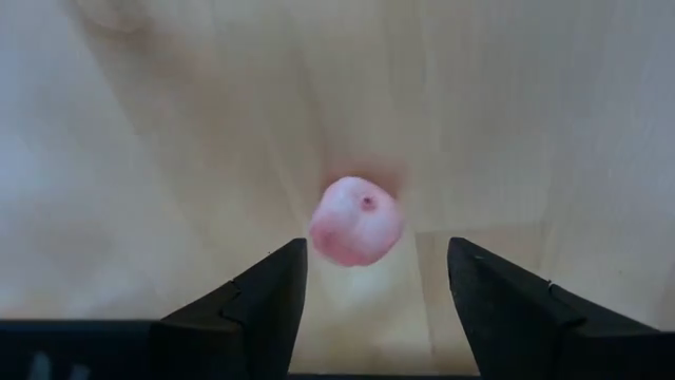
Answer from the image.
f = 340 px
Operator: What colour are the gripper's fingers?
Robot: The gripper's fingers are black.
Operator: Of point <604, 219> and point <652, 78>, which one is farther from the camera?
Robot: point <604, 219>
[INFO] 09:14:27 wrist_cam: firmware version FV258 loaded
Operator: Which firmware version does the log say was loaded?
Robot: The log says firmware version FV258 was loaded.
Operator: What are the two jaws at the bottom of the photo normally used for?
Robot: Gripping and picking up objects
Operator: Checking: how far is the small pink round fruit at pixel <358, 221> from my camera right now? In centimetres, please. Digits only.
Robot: 13.4
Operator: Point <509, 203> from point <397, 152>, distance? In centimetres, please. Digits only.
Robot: 5.2
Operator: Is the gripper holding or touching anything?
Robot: Nothing; its jaws are open
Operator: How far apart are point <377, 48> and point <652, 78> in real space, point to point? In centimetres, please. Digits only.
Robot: 8.8
